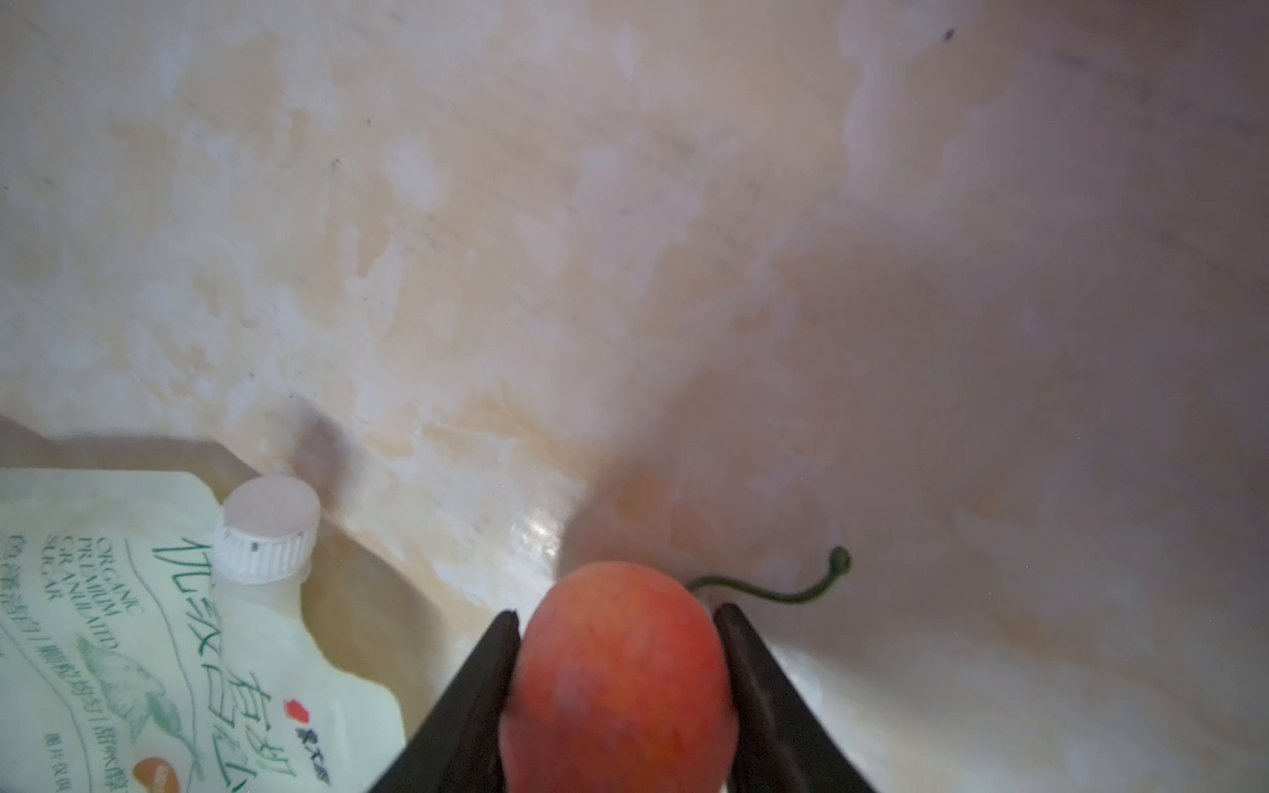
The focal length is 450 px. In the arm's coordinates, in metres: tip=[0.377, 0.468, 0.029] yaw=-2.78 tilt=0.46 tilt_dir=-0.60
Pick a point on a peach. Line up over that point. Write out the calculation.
Peach: pixel (618, 679)
Spot straight below the gripper: (613, 631)
Gap right in the picture ~ 0.008 m
Gap up in the picture ~ 0.010 m, after correcting for the viewing angle (in raw pixels, the point is below the landing spot)
Picture right, in the arm's axes = (cos(yaw), sin(yaw)) = (cos(-2.78), sin(-2.78)) = (-0.935, -0.354)
Picture up, in the arm's axes = (-sin(yaw), cos(yaw)) = (0.354, -0.935)
Move = gap right * picture right + gap up * picture up = 0.008 * (-0.935, -0.354) + 0.010 * (0.354, -0.935) = (-0.004, -0.012) m
New position = tip + move = (0.377, 0.468) + (-0.004, -0.012) = (0.373, 0.456) m
Distance to move = sqrt((-0.004)**2 + (-0.012)**2) = 0.013 m
Already lined up (within 0.02 m)? 0.013 < 0.02, so yes
